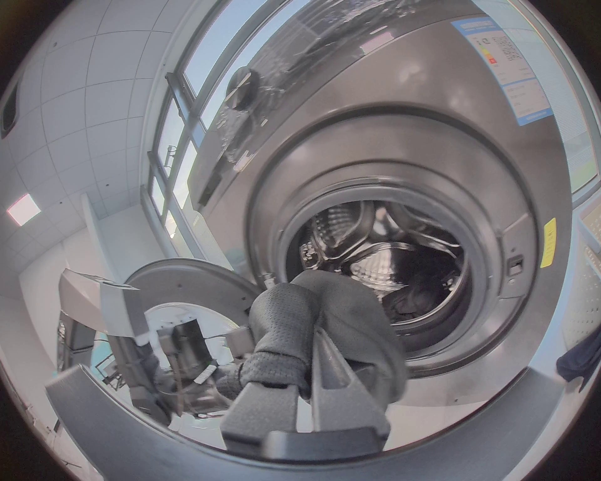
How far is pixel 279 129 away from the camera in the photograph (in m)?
0.165

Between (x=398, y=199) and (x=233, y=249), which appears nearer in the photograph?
(x=398, y=199)

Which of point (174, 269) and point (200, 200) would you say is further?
point (200, 200)

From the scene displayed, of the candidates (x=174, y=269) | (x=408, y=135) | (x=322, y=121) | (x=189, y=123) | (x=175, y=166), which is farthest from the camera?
(x=175, y=166)

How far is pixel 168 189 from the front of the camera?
7.205 feet

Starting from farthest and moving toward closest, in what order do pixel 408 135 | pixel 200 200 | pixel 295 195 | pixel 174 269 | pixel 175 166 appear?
pixel 175 166 > pixel 200 200 > pixel 174 269 > pixel 295 195 > pixel 408 135

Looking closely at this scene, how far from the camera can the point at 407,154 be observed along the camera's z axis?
12.3 cm

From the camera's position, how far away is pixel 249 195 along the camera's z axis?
24.0 cm

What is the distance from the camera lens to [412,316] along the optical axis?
0.292m

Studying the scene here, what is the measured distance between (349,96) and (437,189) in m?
0.119

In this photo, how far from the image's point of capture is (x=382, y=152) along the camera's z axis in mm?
135

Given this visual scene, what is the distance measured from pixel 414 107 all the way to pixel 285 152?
0.143m

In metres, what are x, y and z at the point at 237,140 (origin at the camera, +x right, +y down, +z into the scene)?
(-0.087, -0.138, 0.195)

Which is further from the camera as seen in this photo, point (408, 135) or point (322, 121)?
point (322, 121)

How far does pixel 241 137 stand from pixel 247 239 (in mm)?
175

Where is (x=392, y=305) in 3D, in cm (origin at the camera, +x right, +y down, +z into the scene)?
(21.6, 15.5, 33.6)

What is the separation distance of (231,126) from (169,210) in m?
2.995

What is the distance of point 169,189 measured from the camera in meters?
2.166

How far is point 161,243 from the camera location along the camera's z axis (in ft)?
9.486

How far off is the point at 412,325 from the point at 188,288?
440mm

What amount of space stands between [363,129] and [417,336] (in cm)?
33.9

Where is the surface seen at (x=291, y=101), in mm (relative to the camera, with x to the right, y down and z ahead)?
(-9, -149, 142)

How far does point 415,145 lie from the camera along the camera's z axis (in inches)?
4.52
